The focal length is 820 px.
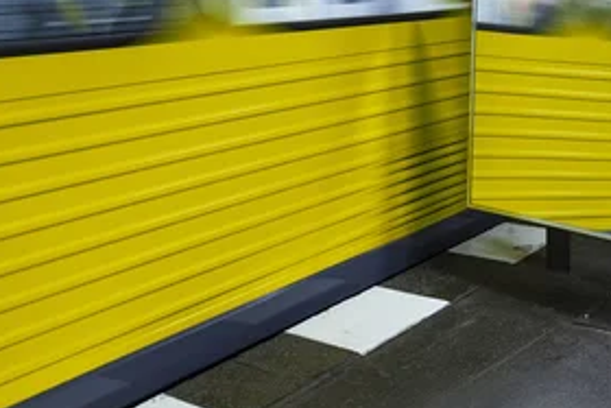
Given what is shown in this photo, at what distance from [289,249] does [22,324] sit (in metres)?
1.14

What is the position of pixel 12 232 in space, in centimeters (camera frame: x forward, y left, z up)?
(238, 82, -7)

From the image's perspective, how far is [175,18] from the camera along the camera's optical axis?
2.68 m

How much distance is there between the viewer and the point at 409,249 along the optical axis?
13.1ft

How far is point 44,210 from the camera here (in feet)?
8.04

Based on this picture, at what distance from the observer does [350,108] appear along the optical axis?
3491 mm

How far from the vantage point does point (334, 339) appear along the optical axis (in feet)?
10.6

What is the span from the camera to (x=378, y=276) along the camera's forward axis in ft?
12.5

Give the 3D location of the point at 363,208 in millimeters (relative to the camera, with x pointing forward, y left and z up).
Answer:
(3673, -261, -16)

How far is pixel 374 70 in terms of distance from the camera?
356 cm

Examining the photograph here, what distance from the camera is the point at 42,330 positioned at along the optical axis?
2528 millimetres

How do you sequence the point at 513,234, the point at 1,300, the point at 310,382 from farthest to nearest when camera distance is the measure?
the point at 513,234
the point at 310,382
the point at 1,300

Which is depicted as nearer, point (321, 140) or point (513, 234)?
point (321, 140)

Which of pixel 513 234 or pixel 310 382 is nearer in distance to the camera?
pixel 310 382

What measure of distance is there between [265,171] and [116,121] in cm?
73

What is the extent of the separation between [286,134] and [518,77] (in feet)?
3.29

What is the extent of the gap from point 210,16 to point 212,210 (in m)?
0.69

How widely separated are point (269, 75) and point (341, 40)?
44cm

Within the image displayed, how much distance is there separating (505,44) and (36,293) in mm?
2060

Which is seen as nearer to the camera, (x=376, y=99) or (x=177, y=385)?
(x=177, y=385)

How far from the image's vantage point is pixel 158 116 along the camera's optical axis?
8.87ft

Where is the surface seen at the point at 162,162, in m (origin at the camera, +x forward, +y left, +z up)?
(2.75, 0.47, 0.14)

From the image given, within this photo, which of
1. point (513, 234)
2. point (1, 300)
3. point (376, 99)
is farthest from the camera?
point (513, 234)
